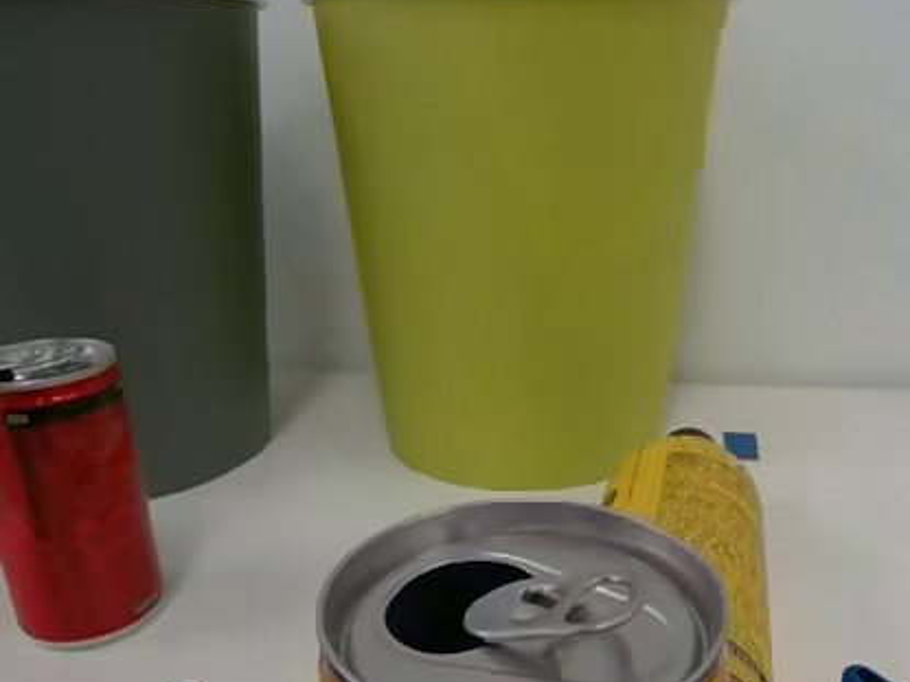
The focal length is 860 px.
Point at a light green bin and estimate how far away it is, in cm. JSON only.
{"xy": [520, 220], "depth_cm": 37.1}
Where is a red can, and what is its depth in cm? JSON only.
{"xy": [73, 490], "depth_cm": 29.5}
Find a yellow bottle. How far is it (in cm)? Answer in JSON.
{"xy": [742, 571], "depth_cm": 25.9}
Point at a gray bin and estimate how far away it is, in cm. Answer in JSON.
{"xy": [132, 220], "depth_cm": 37.0}
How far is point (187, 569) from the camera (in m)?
0.369
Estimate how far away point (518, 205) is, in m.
0.368
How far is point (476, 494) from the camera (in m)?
0.435
